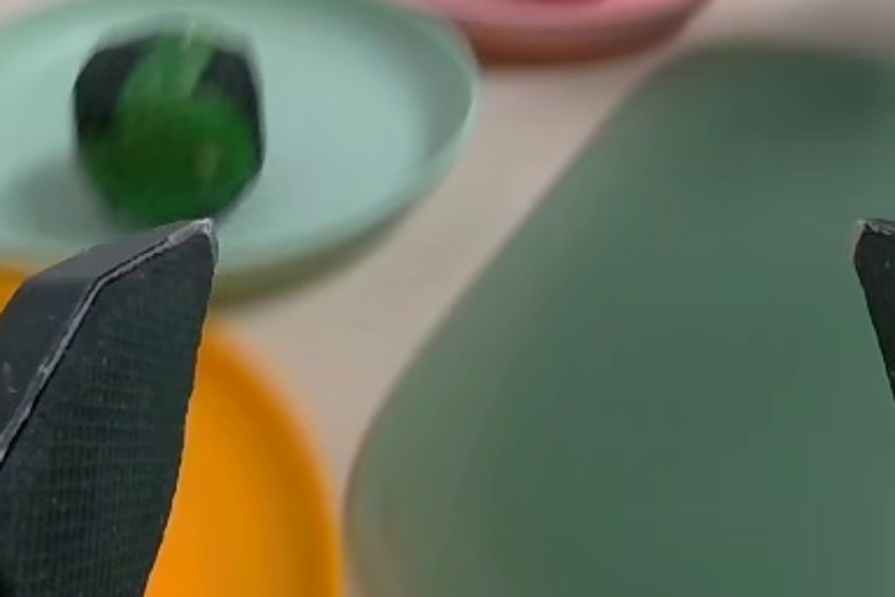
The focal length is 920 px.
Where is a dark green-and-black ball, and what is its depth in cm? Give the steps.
Position in the image: (168, 128)
Edges: (78, 135), (261, 120)
Size in pixels = √((261 - 78)² + (135 - 120)²) = 184 px
Real size ≈ 5.1 cm
Depth = focal length · real size / size in pixels = 920 · 5.1 / 184 = 25.5 cm
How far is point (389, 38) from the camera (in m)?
0.359
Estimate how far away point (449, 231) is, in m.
0.279
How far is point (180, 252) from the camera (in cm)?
9.1
